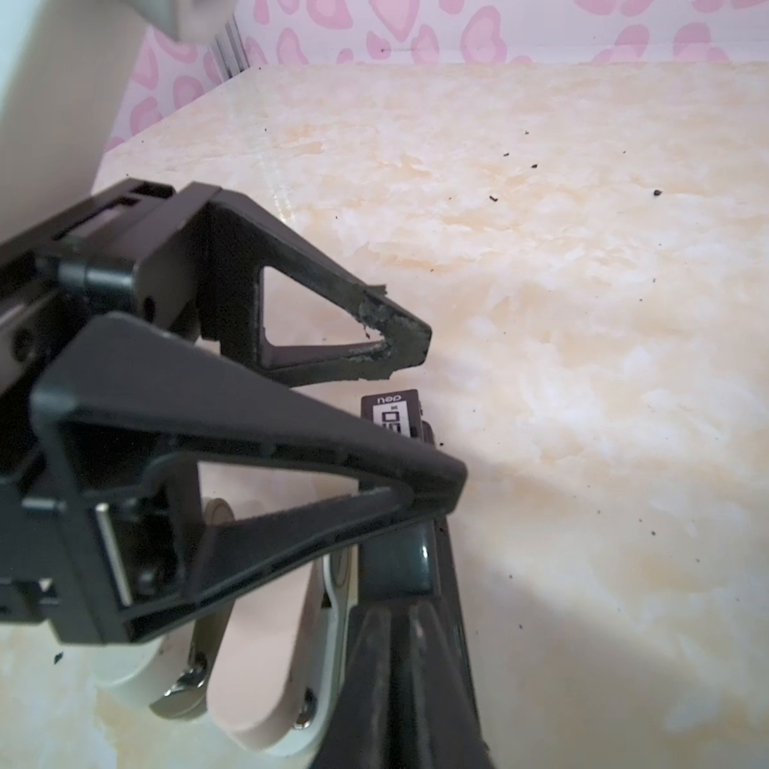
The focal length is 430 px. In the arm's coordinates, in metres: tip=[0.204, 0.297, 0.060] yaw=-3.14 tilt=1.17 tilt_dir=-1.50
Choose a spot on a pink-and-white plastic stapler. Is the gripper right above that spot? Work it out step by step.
Pink-and-white plastic stapler: at (252, 665)
Going straight down, the gripper lands at: (392, 630)
Offset right in the image ~ -0.042 m
Offset up in the image ~ -0.002 m
Image right, in the arm's axes = (cos(yaw), sin(yaw)) = (cos(-3.14), sin(-3.14)) = (-1.000, -0.002)
Image up, in the arm's axes = (-sin(yaw), cos(yaw)) = (0.002, -1.000)
Move = offset right * image right + offset up * image up = -0.042 * (-1.000, -0.002) + (-0.002) * (0.002, -1.000) = (0.042, 0.002) m
New position = tip + move = (0.204, 0.297) + (0.042, 0.002) = (0.246, 0.299) m
Length of the move = sqrt(0.042**2 + 0.002**2) = 0.042 m
Lined up (within 0.02 m)? 0.042 >= 0.02, so no
